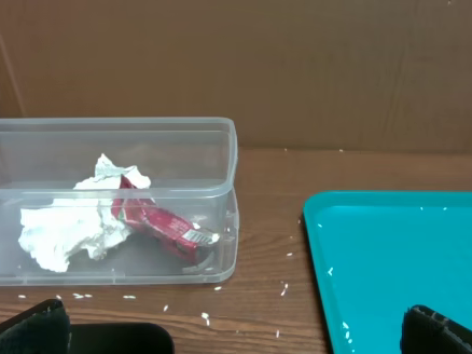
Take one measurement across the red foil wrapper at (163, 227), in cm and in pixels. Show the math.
Actual span ≈ 9.8 cm
Edges: (113, 201), (211, 252)
Span in pixels = √((211 − 113)² + (252 − 201)²) = 110 px
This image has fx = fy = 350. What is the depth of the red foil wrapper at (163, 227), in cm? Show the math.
Distance from the camera = focal length × actual span / span in pixels = 350 × 9.8 / 110 = 31.2 cm
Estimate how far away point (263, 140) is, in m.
0.621
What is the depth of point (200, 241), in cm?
31.6
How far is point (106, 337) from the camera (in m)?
0.245
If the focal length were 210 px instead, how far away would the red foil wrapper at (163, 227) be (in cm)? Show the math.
Distance from the camera = focal length × actual span / span in pixels = 210 × 9.8 / 110 = 18.7 cm
